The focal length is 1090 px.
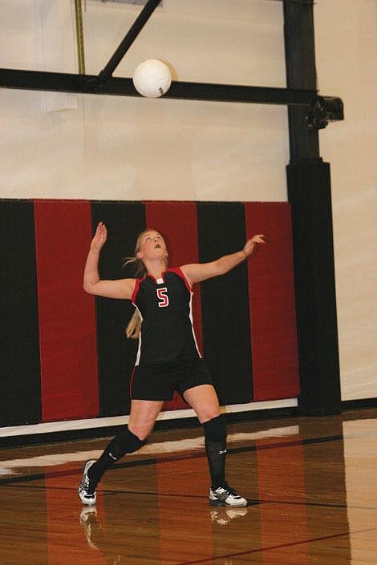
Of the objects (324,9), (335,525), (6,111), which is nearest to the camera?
(335,525)

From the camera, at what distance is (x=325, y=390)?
14391 mm

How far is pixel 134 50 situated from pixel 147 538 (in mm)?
8102

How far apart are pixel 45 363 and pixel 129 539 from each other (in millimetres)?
6090

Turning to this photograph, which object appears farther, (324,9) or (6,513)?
(324,9)

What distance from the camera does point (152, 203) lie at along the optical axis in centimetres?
1330

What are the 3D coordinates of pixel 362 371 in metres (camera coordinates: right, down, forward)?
(2.42, 1.24, 15.13)

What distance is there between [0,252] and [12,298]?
0.54 m

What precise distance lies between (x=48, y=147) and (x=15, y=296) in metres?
1.82

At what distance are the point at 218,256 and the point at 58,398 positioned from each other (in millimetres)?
2844

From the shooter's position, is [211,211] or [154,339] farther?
[211,211]

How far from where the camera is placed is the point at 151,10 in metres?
11.9

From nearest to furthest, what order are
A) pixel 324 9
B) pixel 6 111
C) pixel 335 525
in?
1. pixel 335 525
2. pixel 6 111
3. pixel 324 9

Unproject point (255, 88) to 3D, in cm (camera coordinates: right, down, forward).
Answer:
(85, -245, 1374)

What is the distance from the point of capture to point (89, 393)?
42.0ft

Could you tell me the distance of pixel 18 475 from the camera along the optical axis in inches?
390

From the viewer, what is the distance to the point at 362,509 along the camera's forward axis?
7176 millimetres

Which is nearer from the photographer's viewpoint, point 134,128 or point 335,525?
point 335,525

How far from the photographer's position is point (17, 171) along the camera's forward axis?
12.5 meters

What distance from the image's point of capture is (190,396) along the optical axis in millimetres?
7629

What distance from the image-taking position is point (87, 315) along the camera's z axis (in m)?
12.8

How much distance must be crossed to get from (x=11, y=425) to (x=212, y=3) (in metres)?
5.99

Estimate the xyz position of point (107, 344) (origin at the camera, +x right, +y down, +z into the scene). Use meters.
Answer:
(-0.97, 0.73, 12.93)
